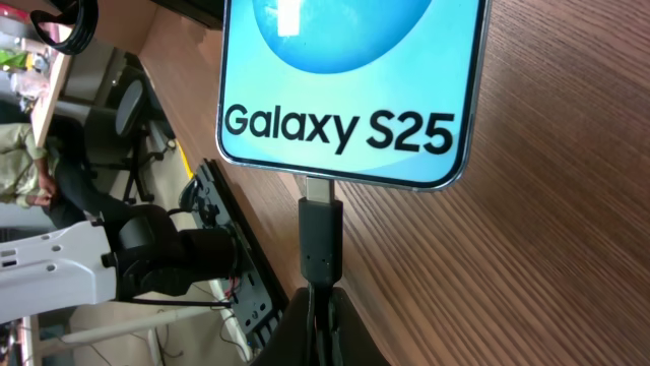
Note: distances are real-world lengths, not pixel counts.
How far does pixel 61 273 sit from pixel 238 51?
282 millimetres

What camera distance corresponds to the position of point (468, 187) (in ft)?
0.866

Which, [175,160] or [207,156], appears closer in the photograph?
[207,156]

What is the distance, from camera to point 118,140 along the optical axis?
6.912 feet

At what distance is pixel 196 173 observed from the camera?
48.4cm

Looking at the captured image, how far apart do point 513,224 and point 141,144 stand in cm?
243.9

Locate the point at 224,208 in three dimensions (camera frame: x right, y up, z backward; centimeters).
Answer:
(-12.6, -3.5, -42.8)

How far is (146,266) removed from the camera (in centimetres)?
30.2

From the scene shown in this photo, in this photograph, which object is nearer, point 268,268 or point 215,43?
point 268,268

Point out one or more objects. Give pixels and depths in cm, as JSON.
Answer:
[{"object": "charger", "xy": [320, 242], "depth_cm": 9.3}]

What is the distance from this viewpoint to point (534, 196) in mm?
235

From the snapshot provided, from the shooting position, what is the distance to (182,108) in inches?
22.21

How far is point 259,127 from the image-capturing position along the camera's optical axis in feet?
0.272

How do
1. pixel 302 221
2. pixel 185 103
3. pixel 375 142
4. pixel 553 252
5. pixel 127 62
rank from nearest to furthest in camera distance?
pixel 375 142
pixel 302 221
pixel 553 252
pixel 185 103
pixel 127 62

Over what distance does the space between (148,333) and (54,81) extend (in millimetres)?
1498

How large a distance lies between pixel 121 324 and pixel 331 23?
1.763m

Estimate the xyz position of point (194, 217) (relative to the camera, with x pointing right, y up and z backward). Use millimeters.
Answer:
(-181, -50, -468)

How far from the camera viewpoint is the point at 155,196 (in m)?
2.230
